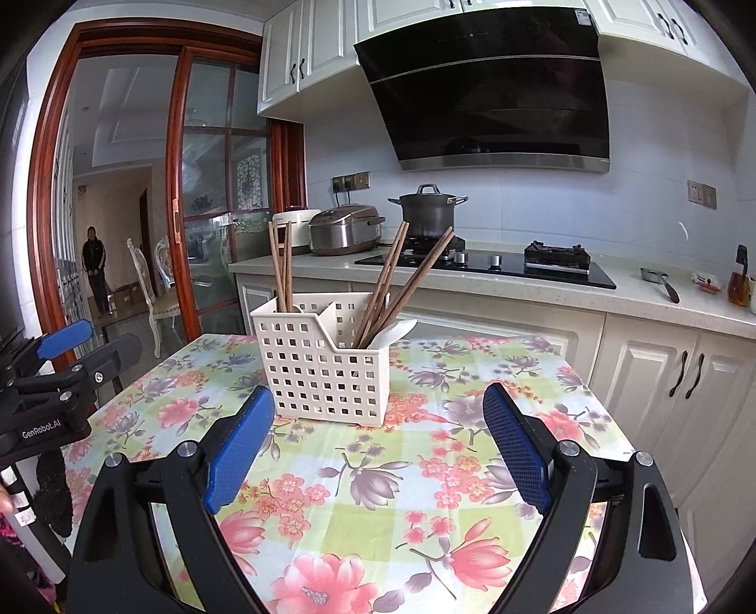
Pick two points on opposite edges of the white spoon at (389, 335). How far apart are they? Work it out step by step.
True size ~ 6.1 cm
Endpoints: (368, 349), (416, 319)
Size in the image = sqrt((416 - 368)**2 + (349 - 319)**2) = 57 px
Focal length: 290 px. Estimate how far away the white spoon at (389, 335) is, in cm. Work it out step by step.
Depth = focal length * true size / size in the image = 290 * 6.1 / 57 = 31.0 cm
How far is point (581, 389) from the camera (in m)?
0.362
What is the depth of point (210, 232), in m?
1.350
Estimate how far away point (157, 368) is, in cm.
47.6
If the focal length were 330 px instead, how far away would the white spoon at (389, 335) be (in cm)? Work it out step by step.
Depth = focal length * true size / size in the image = 330 * 6.1 / 57 = 35.3 cm
